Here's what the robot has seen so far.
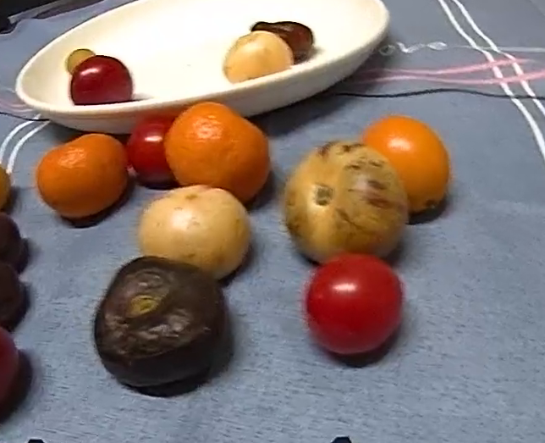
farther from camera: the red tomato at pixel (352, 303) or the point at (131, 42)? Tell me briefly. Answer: The point at (131, 42), by depth.
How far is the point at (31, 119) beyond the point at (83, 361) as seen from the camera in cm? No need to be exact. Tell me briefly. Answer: 17 centimetres, approximately.
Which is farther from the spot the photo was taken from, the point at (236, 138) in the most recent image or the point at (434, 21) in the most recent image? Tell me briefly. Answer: The point at (434, 21) in the most recent image is further.
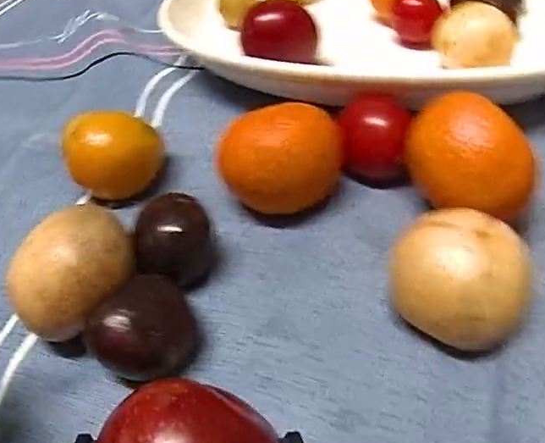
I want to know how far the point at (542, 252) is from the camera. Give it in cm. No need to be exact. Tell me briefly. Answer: Approximately 16 centimetres.
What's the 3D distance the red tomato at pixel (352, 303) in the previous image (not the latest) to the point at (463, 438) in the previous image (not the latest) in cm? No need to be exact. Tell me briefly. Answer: My estimate is 5 centimetres.
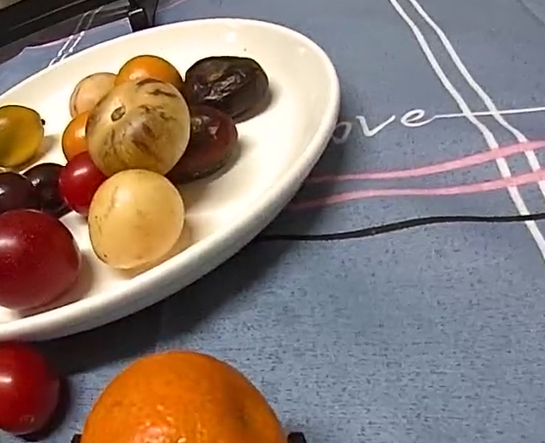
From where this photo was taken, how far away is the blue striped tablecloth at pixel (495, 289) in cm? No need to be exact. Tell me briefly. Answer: About 16 centimetres.
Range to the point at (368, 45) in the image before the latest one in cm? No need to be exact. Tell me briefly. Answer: 27 centimetres or so.
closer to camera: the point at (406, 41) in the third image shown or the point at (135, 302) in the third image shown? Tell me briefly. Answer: That would be the point at (135, 302) in the third image shown.
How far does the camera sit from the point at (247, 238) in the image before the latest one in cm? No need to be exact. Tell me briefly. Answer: Somewhere near 18 centimetres.
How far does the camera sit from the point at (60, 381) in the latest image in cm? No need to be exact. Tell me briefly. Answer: Depth: 17 centimetres.
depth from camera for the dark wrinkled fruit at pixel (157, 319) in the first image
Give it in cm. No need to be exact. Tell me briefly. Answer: Around 15 centimetres.
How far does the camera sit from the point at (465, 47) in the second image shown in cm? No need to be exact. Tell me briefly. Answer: Approximately 21 centimetres.
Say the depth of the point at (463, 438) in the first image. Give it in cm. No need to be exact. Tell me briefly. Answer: Maybe 13 centimetres.
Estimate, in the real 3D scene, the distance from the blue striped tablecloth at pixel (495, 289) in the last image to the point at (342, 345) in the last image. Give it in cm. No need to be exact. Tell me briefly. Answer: Somewhere around 6 centimetres.
